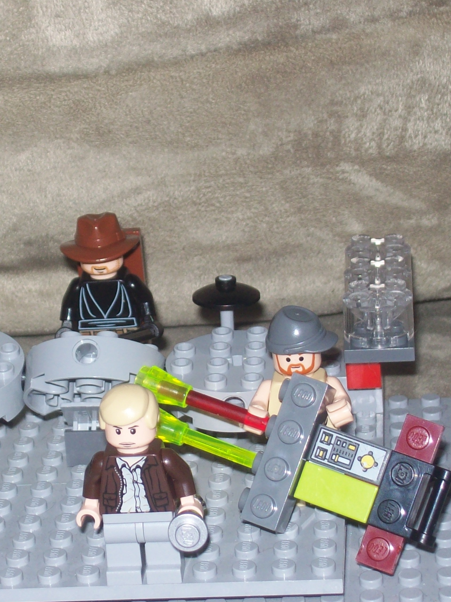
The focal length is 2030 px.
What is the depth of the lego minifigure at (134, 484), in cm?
40.5
